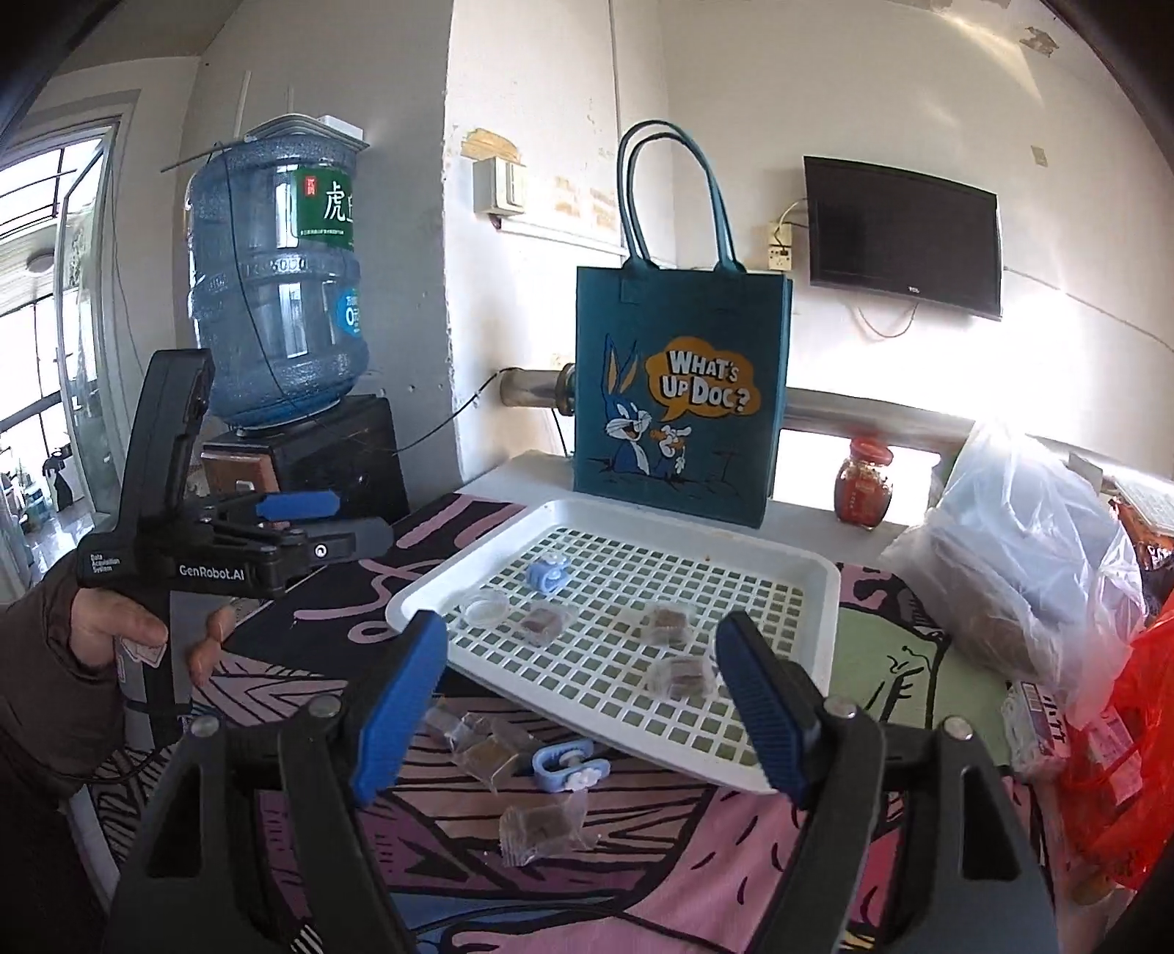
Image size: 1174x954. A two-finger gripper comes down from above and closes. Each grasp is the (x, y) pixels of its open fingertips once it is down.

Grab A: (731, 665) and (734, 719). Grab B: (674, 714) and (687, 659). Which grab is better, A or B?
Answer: B

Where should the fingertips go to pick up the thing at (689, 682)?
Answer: [[642, 712], [715, 660]]

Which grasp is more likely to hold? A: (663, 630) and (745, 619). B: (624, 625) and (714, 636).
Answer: B

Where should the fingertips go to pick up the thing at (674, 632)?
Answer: [[633, 629], [703, 630]]

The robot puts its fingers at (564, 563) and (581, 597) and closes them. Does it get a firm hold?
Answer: No

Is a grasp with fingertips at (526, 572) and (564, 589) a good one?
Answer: Yes

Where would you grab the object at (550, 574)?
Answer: [[522, 578], [567, 586]]

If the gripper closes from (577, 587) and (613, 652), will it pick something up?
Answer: No

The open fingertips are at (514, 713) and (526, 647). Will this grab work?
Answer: No

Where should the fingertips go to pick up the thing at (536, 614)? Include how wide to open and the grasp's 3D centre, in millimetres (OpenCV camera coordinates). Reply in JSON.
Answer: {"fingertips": [[514, 627], [581, 636]], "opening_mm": 52, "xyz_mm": [-26, 102, 329]}

